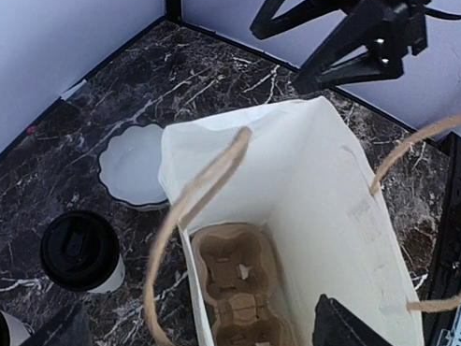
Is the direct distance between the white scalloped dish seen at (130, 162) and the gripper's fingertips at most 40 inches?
yep
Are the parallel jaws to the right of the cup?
yep
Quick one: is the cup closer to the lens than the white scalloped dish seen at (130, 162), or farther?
closer
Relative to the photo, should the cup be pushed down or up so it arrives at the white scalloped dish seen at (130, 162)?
up
